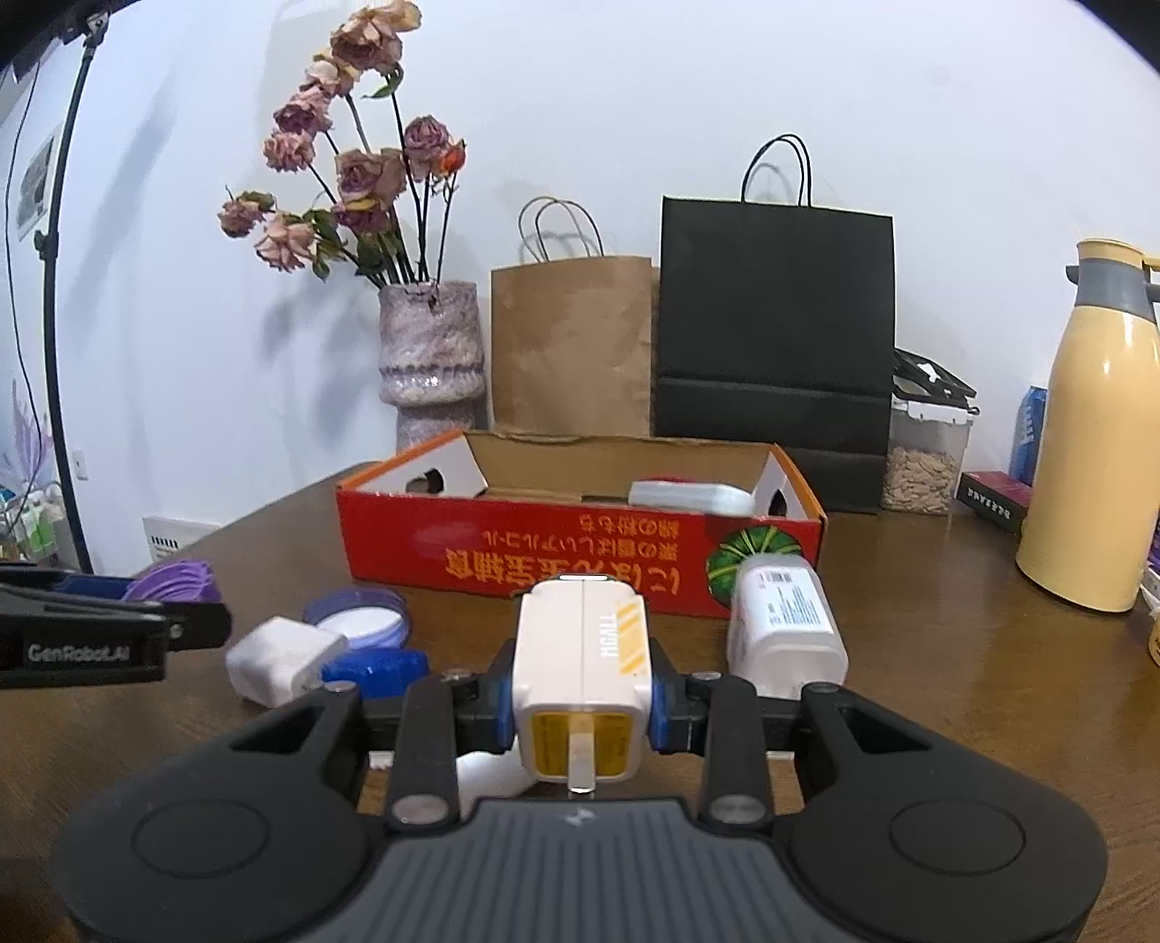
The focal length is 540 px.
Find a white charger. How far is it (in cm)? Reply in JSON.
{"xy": [581, 672], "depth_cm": 11.2}
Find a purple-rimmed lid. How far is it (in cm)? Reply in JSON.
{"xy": [183, 581], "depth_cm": 18.0}
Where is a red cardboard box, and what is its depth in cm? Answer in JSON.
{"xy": [469, 512], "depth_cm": 33.2}
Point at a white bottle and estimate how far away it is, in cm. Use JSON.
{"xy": [783, 646], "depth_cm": 19.1}
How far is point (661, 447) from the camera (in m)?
0.518
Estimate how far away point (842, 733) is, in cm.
7.1
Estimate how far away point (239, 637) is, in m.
0.294
